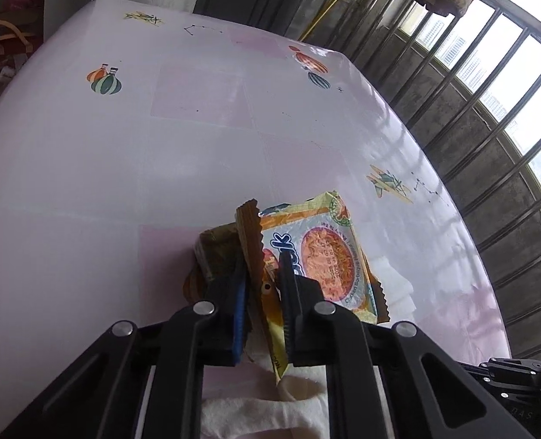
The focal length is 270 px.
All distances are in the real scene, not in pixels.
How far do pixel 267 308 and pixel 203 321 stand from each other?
0.035m

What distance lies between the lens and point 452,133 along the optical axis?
82.7 cm

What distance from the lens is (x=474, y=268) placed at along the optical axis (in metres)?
0.279

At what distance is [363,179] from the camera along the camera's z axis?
0.267m

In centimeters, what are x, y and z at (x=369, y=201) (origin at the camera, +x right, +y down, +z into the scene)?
(9.9, -1.6, 25.1)

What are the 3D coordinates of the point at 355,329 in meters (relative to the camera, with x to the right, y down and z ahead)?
(0.025, 0.033, 0.070)

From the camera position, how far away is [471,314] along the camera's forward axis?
0.758 ft

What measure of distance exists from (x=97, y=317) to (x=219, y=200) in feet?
0.367

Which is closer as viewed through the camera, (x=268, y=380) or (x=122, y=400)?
(x=122, y=400)

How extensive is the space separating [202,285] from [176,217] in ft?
0.152

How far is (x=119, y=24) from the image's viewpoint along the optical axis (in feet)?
0.823

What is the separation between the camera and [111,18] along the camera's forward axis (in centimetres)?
25.2

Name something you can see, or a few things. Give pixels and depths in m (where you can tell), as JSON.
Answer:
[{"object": "yellow snack packet", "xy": [324, 260], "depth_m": 0.144}, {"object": "window bars", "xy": [509, 117]}]

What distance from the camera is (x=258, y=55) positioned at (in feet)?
1.117

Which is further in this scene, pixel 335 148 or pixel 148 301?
pixel 335 148

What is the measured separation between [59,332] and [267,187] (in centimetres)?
17.6

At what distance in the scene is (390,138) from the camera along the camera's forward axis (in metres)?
0.357
